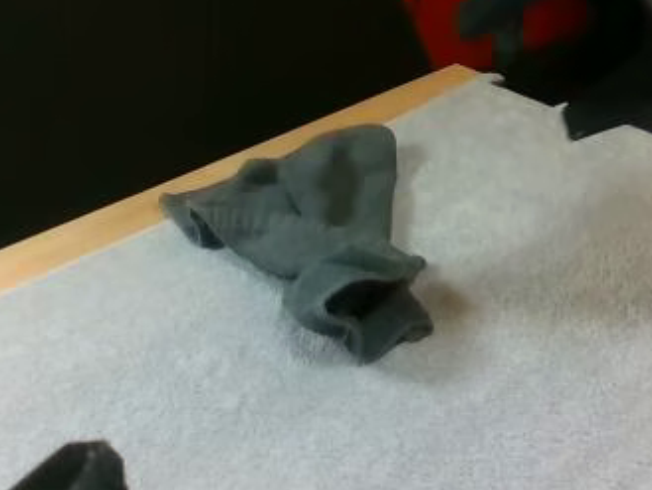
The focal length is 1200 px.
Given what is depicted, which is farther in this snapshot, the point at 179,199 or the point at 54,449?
the point at 179,199

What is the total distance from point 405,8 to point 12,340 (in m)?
0.858

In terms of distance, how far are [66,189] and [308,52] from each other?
1.091 ft

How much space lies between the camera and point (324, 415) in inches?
26.64

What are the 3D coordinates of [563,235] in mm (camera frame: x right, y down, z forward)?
(160, -7, 803)

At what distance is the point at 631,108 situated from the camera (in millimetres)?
542

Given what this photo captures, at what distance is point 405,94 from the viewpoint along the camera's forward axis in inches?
40.23

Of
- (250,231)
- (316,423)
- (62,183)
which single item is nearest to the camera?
(316,423)

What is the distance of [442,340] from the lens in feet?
2.365

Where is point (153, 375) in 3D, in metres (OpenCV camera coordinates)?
(-0.101, 0.077, 0.729)

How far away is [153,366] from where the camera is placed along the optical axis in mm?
737

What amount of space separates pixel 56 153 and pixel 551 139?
0.562m

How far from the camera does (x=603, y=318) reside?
718 millimetres

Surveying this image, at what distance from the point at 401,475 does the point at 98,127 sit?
0.746 meters

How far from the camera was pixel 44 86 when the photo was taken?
1223 mm

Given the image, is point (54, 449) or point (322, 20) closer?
point (54, 449)

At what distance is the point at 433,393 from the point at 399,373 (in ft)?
0.090

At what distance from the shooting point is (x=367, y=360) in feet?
2.339

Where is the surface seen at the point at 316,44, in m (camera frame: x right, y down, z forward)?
(-0.012, -0.238, 1.433)

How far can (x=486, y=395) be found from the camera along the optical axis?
0.672 meters

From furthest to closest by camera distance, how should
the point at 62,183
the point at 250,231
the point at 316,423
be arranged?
the point at 62,183
the point at 250,231
the point at 316,423

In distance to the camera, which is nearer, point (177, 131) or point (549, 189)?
point (549, 189)

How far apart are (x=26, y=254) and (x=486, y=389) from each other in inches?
14.29
